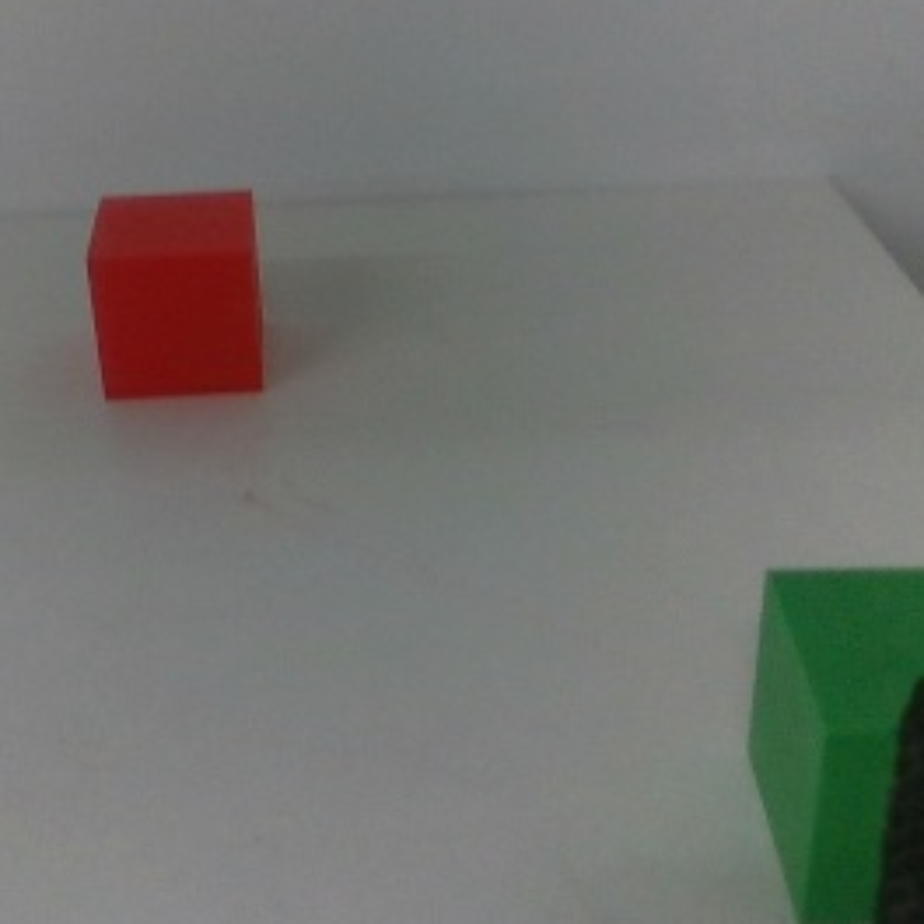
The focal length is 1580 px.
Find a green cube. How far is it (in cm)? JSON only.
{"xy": [873, 631], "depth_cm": 30.7}
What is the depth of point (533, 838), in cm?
33.1
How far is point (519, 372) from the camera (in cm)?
52.0
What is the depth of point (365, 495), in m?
0.455
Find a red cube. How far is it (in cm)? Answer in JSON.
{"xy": [173, 239], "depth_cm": 49.7}
